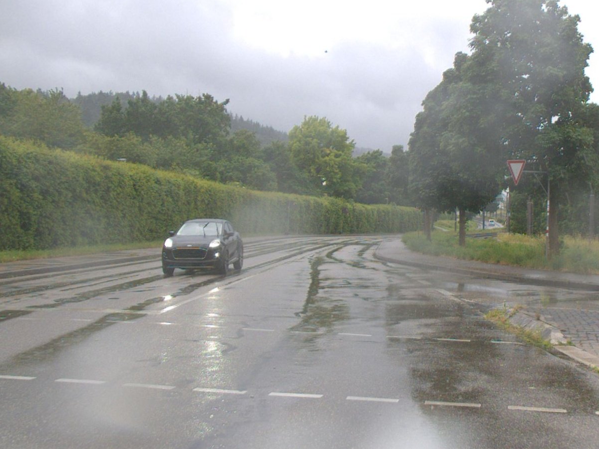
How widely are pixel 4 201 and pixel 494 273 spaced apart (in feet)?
55.5

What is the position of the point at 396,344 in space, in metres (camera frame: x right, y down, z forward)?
(1.21, 1.44, 10.06)

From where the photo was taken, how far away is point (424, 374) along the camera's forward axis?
320 inches

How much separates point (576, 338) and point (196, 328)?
5.14 m

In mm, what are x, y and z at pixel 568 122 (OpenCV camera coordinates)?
(8705, -3143, 25442)

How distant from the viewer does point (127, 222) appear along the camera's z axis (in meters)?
40.9

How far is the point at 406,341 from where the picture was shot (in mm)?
10393

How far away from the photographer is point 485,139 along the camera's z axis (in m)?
26.2

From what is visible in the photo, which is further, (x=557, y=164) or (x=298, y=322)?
(x=557, y=164)

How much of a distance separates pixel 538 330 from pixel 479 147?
50.8 ft

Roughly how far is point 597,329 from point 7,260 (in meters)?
20.5

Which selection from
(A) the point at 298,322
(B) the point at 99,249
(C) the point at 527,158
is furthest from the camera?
(B) the point at 99,249

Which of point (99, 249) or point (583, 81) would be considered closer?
point (583, 81)

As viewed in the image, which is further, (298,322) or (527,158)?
(527,158)

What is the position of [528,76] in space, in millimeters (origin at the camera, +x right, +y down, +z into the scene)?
(7454, -4601, 25615)

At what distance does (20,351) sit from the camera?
953 cm

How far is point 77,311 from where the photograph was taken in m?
13.7

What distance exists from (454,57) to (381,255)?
31.8 ft

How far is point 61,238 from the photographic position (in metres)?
33.5

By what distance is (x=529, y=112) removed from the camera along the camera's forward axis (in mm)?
25010

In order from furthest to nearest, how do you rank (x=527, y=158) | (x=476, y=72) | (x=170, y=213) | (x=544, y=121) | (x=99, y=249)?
(x=170, y=213), (x=99, y=249), (x=544, y=121), (x=476, y=72), (x=527, y=158)

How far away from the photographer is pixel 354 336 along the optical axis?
10.7 metres

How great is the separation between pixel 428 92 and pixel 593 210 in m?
30.7
